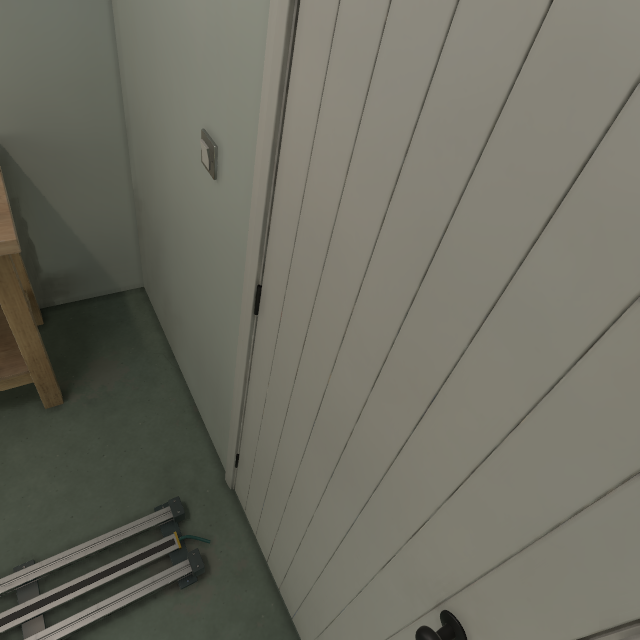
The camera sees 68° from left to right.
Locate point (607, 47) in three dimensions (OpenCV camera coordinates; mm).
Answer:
(211, -200, 345)

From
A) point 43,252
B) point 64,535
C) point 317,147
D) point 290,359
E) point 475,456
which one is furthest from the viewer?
point 43,252

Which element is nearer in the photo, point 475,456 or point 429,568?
point 475,456

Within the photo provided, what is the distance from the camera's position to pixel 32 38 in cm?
151.3

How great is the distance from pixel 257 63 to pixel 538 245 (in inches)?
23.88

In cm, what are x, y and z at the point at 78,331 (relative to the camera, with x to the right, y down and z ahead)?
(-113.0, 5.4, 220.0)

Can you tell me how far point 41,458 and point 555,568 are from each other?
1836 millimetres

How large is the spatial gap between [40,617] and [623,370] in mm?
1758

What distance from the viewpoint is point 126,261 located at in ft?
7.558

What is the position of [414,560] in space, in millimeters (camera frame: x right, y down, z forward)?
(156, 396, 774)

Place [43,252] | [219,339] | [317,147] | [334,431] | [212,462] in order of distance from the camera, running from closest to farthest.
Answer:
[317,147]
[334,431]
[219,339]
[212,462]
[43,252]

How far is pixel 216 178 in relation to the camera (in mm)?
1110

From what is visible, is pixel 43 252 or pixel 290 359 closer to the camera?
pixel 290 359

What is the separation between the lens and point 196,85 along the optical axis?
1.077 metres

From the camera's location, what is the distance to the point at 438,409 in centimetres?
62.1

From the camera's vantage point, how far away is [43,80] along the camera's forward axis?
1.608 metres

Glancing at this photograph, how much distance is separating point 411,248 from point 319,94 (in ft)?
0.900

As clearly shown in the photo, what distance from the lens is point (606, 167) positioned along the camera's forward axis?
367mm

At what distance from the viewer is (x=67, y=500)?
169.4cm

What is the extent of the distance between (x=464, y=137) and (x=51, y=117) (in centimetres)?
174.5

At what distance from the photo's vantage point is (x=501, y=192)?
45.4 centimetres

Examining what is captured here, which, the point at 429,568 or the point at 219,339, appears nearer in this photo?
the point at 429,568

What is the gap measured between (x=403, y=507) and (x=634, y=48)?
2.171 ft
